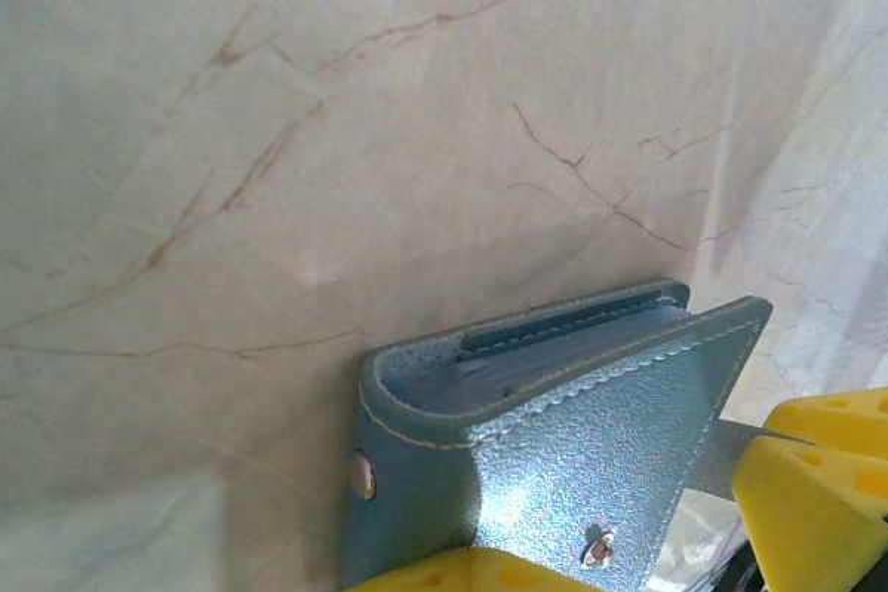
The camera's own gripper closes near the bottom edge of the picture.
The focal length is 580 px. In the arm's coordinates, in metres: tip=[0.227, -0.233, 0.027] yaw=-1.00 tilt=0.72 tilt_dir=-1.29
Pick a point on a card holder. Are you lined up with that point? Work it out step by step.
Card holder: pixel (444, 431)
Where the gripper would land, going straight down: (413, 521)
Gap right in the picture ≈ -0.005 m (measured in the arm's xy plane; from this camera angle, the point appears right of the landing spot)
Gap up in the picture ≈ 0.037 m
Picture right, in the arm's axes = (cos(yaw), sin(yaw)) = (cos(-1.00), sin(-1.00)) = (0.540, -0.841)
Picture up, in the arm's axes = (-sin(yaw), cos(yaw)) = (0.841, 0.540)
Move = gap right · picture right + gap up · picture up = -0.005 · (0.540, -0.841) + 0.037 · (0.841, 0.540) = (0.028, 0.024) m
New position = tip + move = (0.227, -0.233) + (0.028, 0.024) = (0.255, -0.209) m
Distance to move = √(0.028² + 0.024²) = 0.037 m
Lined up (within 0.02 m)? 0.037 ≥ 0.02, so no
